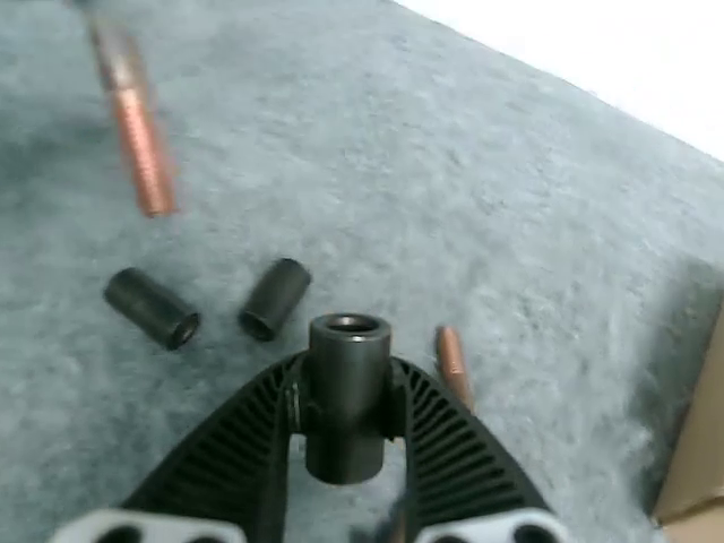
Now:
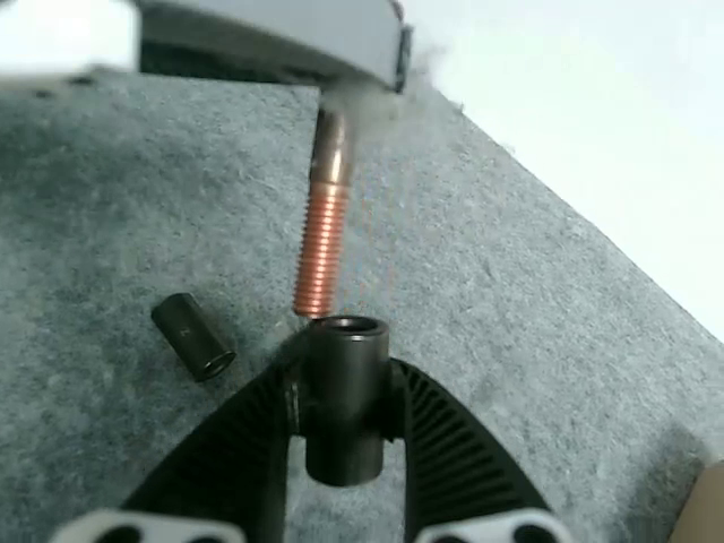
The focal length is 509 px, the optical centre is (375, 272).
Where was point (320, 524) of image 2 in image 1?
hidden
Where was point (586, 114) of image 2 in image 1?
out of view
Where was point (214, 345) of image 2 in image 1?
[175, 311]
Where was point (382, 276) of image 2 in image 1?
[342, 195]
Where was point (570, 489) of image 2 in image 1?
[583, 352]
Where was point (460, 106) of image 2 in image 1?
out of view
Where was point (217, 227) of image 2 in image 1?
hidden
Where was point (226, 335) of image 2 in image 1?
[187, 297]
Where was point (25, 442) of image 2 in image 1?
[11, 452]
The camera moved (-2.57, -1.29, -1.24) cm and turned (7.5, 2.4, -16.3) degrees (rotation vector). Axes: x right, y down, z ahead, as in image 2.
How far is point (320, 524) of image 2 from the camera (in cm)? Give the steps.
Same point in image 1: hidden, so can't triangulate
Estimated depth ≈ 18.9 cm
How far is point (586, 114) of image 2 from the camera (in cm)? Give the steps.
Same point in image 1: out of view, so can't triangulate
Estimated depth ≈ 43.0 cm
